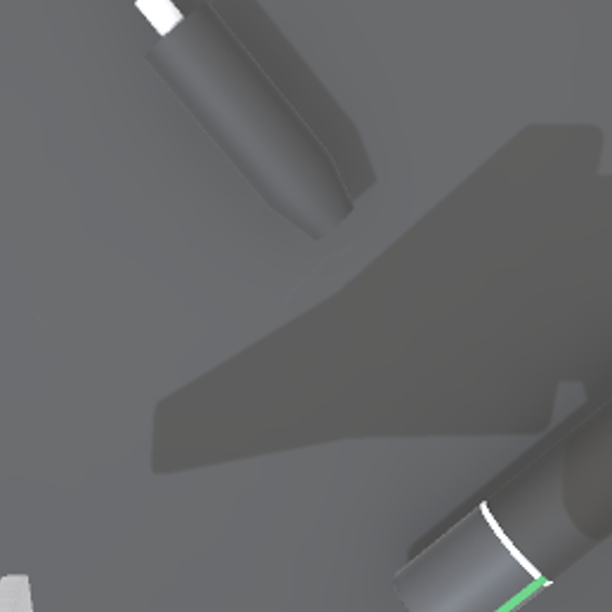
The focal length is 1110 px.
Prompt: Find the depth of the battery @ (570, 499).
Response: about 5.6 inches

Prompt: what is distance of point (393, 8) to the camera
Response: about 5.6 inches

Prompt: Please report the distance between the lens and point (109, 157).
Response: about 5.8 inches

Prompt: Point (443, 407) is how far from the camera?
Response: about 6.1 inches

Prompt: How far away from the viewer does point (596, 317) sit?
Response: about 6.0 inches

